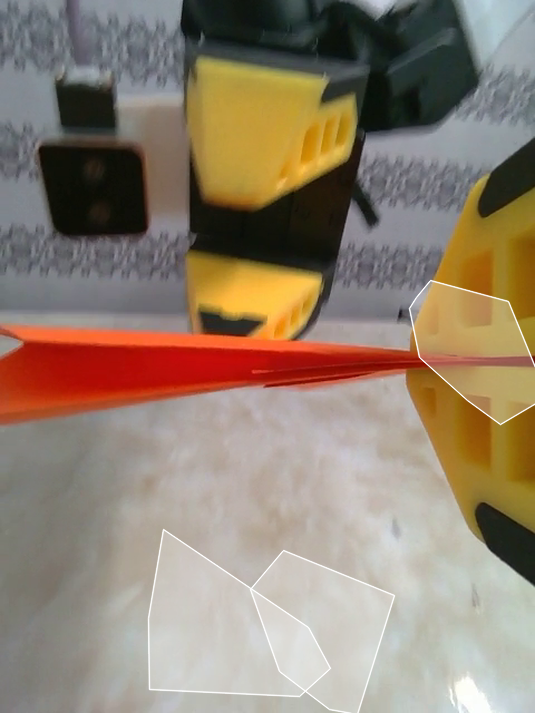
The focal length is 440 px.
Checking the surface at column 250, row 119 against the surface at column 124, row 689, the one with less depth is the surface at column 250, row 119.
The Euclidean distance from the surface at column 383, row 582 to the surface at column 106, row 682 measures 13.0 centimetres.
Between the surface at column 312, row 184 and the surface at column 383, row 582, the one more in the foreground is the surface at column 312, row 184.
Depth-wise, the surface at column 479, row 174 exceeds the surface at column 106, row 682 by 52.8 centimetres.
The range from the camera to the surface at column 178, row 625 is 18.7 centimetres.
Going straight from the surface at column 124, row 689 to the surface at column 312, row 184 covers 20.8 centimetres.
